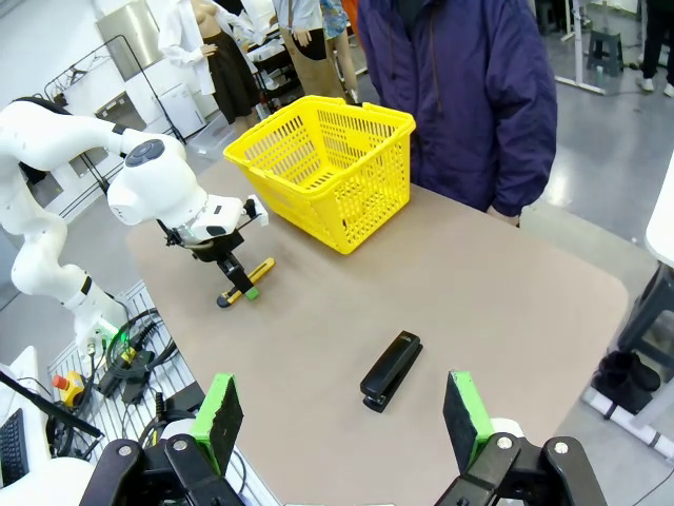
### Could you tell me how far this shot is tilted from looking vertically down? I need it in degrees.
47

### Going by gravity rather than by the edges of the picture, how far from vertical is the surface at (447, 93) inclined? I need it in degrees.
9

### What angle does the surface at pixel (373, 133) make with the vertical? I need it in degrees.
9

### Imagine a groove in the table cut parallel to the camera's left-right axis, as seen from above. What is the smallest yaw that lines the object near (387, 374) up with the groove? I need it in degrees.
50

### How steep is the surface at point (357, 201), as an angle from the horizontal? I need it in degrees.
78

